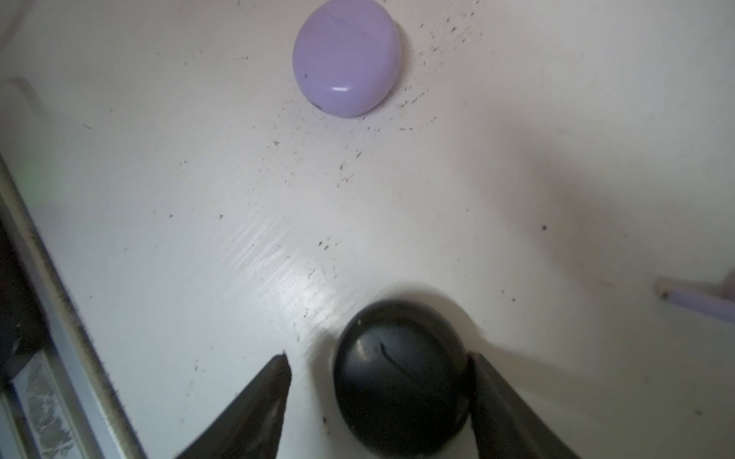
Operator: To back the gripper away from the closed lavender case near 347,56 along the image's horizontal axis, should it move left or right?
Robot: right
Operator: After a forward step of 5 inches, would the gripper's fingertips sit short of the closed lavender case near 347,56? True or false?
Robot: false
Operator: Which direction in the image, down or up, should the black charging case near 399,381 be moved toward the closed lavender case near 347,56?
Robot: up
